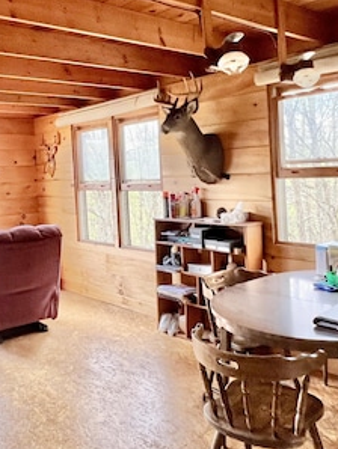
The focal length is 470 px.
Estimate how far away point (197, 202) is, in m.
4.148
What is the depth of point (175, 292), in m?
4.137
